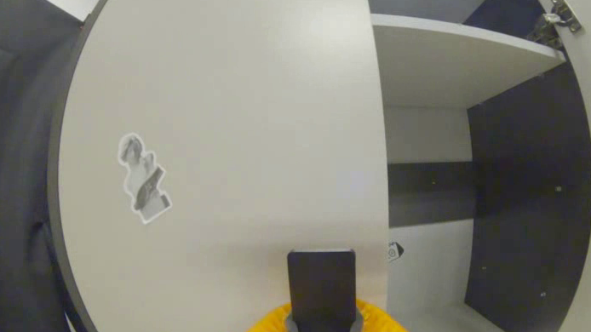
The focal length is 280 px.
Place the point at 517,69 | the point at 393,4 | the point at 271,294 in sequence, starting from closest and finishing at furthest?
1. the point at 271,294
2. the point at 517,69
3. the point at 393,4

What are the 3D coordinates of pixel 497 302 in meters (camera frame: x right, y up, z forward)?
(0.326, -0.258, 0.300)

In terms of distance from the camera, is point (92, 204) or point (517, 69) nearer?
point (92, 204)

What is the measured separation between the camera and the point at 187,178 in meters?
0.165

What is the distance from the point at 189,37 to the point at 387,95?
28.7 cm

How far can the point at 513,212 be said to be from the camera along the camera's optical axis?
11.61 inches

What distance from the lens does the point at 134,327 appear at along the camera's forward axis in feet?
0.528

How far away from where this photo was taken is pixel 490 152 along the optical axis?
0.349 metres

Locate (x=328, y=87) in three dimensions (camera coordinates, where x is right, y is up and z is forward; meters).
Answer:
(0.020, 0.056, 0.164)

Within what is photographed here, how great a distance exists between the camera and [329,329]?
106 mm

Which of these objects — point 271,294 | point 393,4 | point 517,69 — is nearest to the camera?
point 271,294

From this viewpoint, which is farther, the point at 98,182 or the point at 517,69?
the point at 517,69

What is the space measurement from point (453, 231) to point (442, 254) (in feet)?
0.171

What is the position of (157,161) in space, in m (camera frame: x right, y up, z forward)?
(-0.092, 0.004, 0.166)

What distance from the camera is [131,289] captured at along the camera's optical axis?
16.2 cm

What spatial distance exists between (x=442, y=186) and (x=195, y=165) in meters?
0.390

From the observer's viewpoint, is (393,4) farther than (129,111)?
Yes

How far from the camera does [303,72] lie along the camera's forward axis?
0.165 metres

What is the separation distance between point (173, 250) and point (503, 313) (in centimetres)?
47.4

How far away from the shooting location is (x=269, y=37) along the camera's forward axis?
0.168 metres

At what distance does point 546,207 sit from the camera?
224mm

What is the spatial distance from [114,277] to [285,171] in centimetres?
16.8

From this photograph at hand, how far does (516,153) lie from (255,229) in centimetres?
35.6
